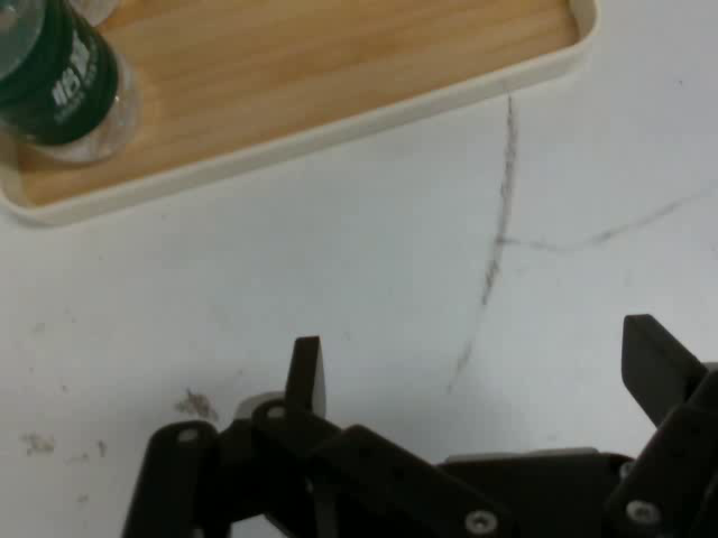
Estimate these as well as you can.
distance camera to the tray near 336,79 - 14.4 inches.
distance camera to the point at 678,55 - 14.1 inches.
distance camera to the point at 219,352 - 13.5 inches.
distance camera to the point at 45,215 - 14.0 inches.
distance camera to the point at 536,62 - 13.7 inches.
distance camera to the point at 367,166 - 14.1 inches.
